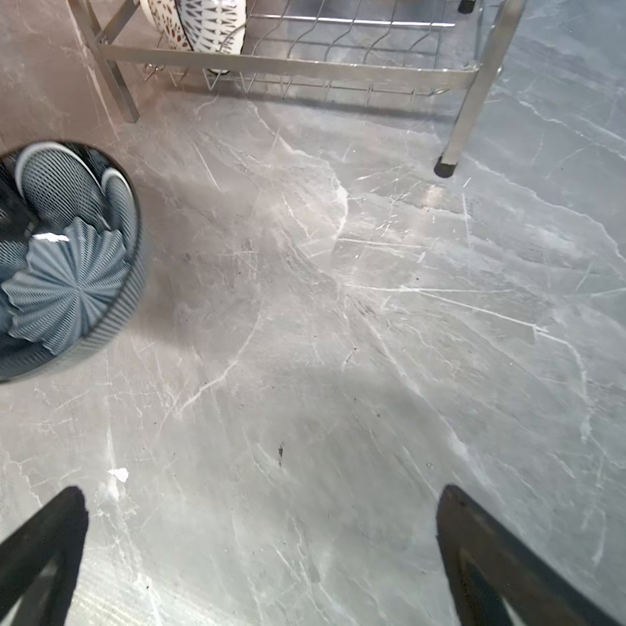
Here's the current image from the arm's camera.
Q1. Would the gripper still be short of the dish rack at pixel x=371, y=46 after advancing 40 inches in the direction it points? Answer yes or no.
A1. No.

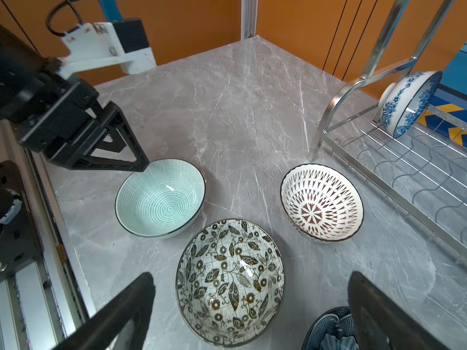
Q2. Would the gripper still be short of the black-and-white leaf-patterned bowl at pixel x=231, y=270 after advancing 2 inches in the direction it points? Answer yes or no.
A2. Yes.

